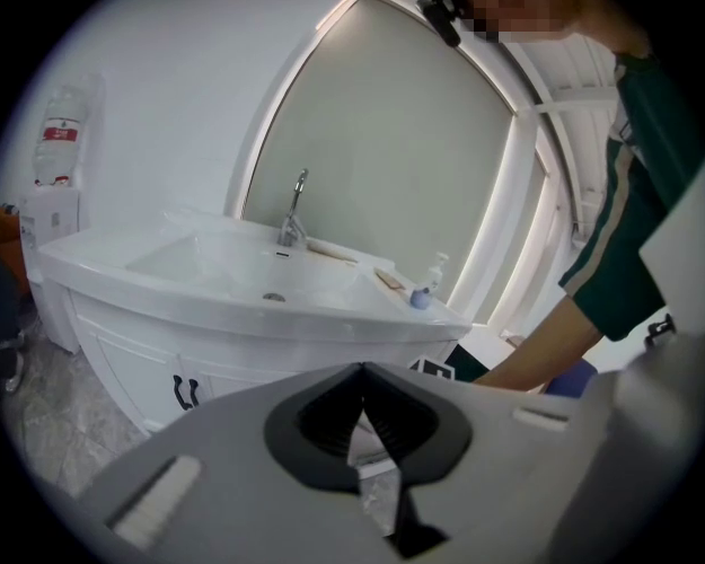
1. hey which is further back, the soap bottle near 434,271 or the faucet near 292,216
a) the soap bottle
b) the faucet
b
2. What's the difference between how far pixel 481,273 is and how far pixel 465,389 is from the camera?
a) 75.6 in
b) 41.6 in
b
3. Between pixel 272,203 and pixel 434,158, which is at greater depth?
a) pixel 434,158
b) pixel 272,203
a
